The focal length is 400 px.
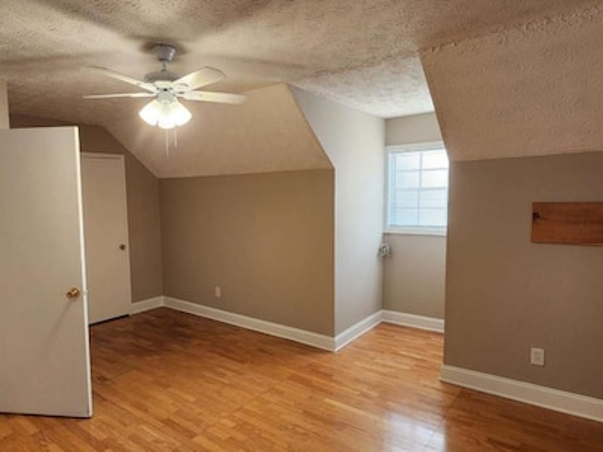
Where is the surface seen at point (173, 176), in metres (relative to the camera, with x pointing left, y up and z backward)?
(1.60, 0.62, -4.78)

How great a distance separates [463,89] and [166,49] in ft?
5.67

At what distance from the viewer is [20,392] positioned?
96.5 inches

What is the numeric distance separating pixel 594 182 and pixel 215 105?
2733 mm

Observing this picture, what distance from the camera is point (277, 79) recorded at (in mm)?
2866

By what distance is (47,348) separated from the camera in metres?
2.43

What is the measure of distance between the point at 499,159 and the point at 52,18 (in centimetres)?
280

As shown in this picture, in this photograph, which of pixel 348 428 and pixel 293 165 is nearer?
pixel 348 428

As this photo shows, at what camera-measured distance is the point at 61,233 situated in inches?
93.3

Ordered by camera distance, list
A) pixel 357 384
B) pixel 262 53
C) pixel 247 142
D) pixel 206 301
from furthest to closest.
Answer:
pixel 206 301
pixel 247 142
pixel 357 384
pixel 262 53

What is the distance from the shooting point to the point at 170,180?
486cm

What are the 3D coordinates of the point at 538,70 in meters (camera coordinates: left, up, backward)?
(-1.23, 0.82, -2.28)

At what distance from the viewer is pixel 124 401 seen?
271cm

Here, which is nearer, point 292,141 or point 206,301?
point 292,141

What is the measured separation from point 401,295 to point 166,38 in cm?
354

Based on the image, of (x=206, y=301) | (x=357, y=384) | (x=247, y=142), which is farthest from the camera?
(x=206, y=301)

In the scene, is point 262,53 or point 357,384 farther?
point 357,384

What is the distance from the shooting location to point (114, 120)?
401 cm

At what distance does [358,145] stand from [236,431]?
2728mm

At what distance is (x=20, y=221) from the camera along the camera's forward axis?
234cm

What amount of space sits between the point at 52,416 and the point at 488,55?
3.40 meters

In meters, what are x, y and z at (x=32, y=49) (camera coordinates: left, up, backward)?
(1.47, 0.97, -2.03)

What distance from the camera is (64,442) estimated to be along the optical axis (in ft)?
7.30
